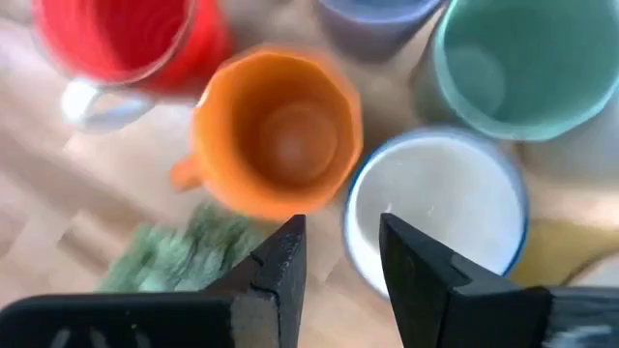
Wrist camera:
Someone behind the camera has a finger on the green mug near (516, 72). Should I tell them to slide it right or left to reach the orange mug near (278, 133)? Return JSON.
Answer: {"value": "left"}
If I tell a helper to swap the red mug near (98, 42) with the orange mug near (278, 133), in which direction would they carry the orange mug near (278, 133) across the image, right or left? Return JSON.
Answer: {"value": "left"}
If the arm swaps the places of the green mug near (516, 72) and the red mug near (98, 42), which way does the red mug near (98, 42) travel in the image, right or left? Return JSON.
Answer: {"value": "right"}
